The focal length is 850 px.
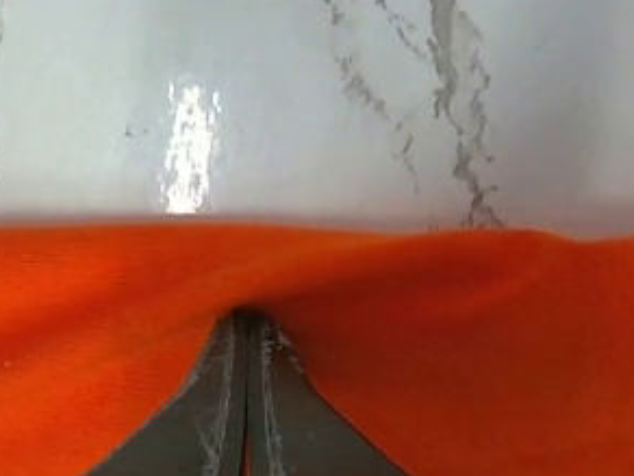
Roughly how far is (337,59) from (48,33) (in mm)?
53

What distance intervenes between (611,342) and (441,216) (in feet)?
0.11

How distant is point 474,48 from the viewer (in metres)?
0.14

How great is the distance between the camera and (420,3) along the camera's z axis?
0.14m

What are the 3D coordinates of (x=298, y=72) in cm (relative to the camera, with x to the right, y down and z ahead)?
(-0.3, -2.8, 14.2)

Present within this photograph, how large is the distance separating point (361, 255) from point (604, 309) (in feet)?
0.13

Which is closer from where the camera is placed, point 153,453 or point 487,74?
point 153,453

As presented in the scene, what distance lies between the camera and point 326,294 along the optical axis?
0.14m

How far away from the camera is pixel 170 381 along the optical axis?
5.93 inches

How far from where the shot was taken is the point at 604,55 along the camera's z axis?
133 millimetres

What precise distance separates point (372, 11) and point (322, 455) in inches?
3.05

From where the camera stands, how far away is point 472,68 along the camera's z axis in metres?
0.14

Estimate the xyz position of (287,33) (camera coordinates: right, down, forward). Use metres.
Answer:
(-0.005, -0.034, 0.141)

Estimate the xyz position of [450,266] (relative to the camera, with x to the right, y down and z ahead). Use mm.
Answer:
(21, 4, 138)

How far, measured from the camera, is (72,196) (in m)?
0.15

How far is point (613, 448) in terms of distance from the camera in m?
0.14

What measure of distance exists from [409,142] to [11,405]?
0.09 meters

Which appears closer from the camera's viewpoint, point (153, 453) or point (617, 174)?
point (153, 453)

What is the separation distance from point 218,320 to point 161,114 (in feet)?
0.12

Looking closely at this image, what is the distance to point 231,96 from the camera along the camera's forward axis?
14.5 centimetres
